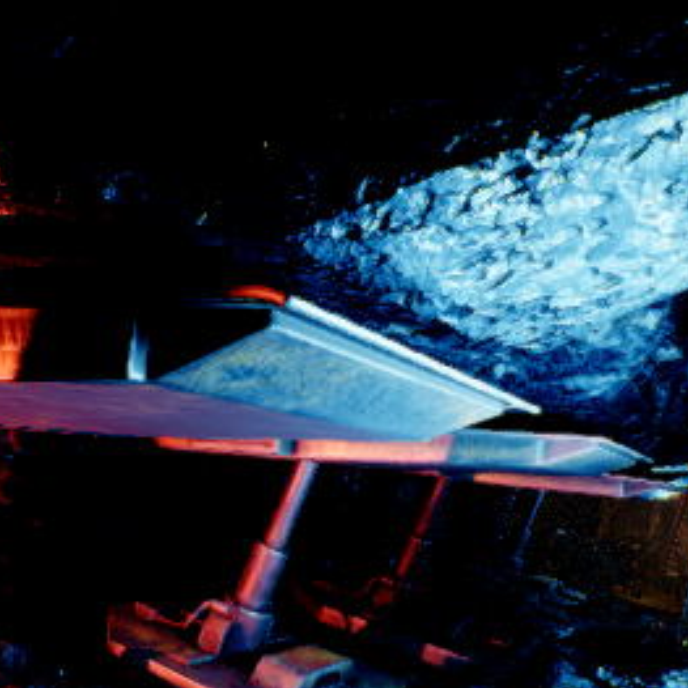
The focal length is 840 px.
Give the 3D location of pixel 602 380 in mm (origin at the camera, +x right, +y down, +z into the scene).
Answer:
(1290, 185, 4259)

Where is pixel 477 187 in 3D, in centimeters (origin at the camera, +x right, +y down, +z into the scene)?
(26, -31, 165)

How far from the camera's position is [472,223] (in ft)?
5.80

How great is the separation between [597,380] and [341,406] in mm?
2355

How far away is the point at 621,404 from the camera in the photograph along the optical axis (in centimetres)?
591

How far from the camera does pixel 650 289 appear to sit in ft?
8.06

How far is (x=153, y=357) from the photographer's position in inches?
66.2

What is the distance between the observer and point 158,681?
17.1 ft

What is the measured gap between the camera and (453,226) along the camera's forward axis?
5.74ft

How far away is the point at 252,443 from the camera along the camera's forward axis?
5262mm

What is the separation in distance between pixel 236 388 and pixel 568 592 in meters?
12.3

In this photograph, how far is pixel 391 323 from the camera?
2.14 meters

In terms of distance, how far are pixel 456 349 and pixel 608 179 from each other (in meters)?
0.80

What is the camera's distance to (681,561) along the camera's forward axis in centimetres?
2347

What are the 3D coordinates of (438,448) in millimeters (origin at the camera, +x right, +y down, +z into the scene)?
(534, 604, 4842)
